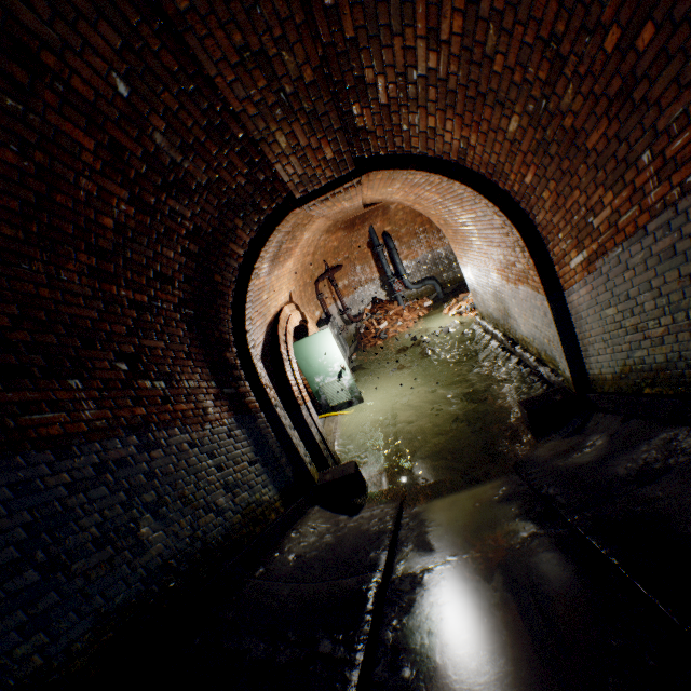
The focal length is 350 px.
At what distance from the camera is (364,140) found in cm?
387

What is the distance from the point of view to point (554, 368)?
5988 mm

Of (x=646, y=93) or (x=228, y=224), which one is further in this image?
(x=228, y=224)

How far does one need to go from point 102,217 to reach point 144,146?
0.66 metres

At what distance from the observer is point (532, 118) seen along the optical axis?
10.0ft

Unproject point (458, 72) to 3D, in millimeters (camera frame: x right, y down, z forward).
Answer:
(965, -2332, 2955)

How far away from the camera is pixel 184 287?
12.7 feet

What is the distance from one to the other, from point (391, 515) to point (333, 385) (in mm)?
4241

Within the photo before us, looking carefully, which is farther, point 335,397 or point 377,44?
point 335,397

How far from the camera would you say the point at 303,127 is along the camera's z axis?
131 inches

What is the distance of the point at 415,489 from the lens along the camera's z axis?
5824 mm

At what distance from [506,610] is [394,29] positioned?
427 cm

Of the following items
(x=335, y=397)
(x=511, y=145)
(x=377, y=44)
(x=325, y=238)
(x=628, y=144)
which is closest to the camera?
(x=628, y=144)

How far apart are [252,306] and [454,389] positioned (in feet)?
17.2

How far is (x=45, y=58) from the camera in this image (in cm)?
204

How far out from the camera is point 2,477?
2.02m

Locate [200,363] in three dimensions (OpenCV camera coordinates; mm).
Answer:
(-1753, 215, 4172)

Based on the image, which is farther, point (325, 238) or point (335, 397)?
point (325, 238)

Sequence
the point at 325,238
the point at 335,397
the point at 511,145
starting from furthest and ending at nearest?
the point at 325,238, the point at 335,397, the point at 511,145

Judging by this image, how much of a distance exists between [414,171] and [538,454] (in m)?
4.10

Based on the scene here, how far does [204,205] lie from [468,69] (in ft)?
8.94

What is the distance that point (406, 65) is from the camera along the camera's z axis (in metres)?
2.97

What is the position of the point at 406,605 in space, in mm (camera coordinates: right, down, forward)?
(485, 2064, 2746)
